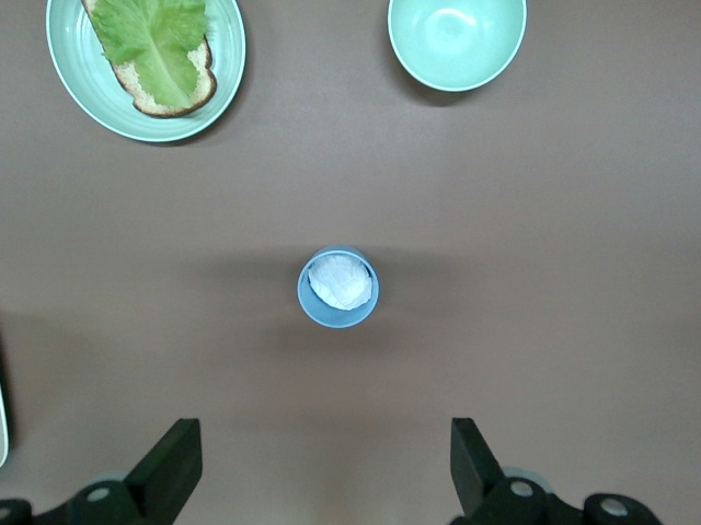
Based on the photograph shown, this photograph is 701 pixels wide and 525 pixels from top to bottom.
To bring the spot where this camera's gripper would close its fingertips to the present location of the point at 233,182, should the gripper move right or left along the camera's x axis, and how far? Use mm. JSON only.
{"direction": "left", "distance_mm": 127}

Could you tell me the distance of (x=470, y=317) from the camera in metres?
0.529

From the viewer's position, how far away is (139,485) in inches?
4.47

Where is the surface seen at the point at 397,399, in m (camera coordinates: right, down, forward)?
(0.056, 0.173, 0.552)

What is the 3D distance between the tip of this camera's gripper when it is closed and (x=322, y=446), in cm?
43.9

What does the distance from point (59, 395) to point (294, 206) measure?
0.389 meters

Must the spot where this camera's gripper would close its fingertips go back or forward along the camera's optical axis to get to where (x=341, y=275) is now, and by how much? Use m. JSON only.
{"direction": "forward", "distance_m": 0.289}

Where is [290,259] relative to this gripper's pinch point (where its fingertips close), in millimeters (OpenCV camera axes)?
(-65, -71, 343)

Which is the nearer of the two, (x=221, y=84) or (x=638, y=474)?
(x=221, y=84)

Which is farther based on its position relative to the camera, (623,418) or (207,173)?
(623,418)

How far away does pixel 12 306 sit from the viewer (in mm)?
510

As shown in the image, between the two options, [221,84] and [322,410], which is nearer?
[221,84]

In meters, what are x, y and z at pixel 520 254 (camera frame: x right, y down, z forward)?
(0.202, -0.016, 0.513)

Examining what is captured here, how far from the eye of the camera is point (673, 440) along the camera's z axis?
57.7 centimetres

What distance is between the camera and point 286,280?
513 mm

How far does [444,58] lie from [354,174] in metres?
0.154

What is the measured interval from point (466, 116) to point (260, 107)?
9.07 inches

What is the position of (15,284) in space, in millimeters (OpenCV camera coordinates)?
(-405, 21, 504)

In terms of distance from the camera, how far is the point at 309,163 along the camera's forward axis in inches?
19.03

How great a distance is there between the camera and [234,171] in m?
0.483

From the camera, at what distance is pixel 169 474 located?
125 millimetres

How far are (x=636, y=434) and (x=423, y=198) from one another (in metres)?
0.441

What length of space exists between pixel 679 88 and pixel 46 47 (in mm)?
696

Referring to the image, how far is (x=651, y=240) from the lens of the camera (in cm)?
51.4

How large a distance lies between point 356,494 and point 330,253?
36.5 cm
